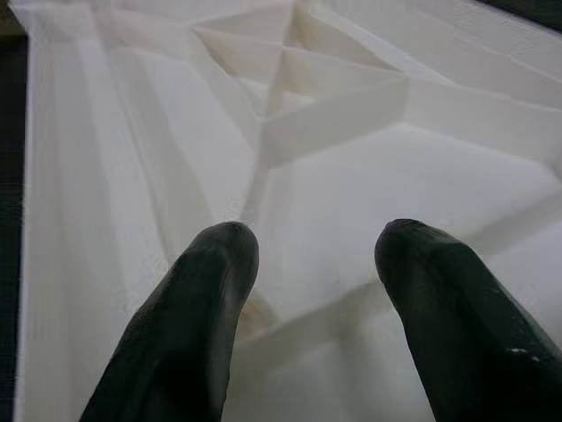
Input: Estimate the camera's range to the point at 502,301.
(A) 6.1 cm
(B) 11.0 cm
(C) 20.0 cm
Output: (A) 6.1 cm
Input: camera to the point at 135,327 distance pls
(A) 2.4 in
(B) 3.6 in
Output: (A) 2.4 in
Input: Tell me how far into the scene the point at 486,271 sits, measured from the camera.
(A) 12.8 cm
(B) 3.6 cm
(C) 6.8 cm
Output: (C) 6.8 cm
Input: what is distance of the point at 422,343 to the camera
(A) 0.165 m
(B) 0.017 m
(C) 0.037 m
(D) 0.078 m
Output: (D) 0.078 m
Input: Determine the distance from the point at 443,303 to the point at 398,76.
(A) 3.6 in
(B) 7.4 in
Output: (B) 7.4 in
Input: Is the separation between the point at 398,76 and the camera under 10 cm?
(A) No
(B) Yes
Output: (A) No
